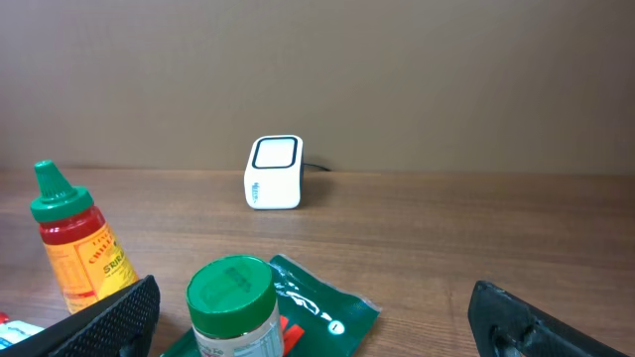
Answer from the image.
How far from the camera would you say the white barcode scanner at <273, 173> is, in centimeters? 50.8
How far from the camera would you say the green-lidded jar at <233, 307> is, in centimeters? 21.9
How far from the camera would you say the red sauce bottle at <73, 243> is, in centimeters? 25.5
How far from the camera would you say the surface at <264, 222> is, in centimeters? 49.0
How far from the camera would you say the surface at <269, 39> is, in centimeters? 56.0
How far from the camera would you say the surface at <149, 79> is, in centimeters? 63.7
